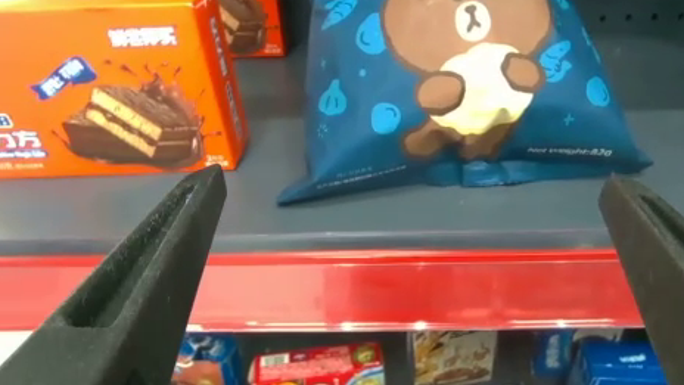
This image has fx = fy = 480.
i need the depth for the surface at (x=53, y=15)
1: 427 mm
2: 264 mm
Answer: 2
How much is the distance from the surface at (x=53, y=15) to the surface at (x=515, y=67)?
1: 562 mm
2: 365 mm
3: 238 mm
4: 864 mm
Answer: 3
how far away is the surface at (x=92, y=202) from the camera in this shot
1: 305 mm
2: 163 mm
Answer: 1
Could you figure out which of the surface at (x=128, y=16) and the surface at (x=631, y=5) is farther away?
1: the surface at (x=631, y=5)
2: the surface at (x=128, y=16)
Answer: 1
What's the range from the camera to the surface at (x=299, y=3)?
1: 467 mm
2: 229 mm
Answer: 1
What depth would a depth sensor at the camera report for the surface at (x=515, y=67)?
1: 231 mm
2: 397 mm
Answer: 1
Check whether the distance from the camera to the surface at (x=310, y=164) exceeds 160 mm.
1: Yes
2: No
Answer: 1
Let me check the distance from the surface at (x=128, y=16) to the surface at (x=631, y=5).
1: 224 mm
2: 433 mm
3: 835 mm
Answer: 2
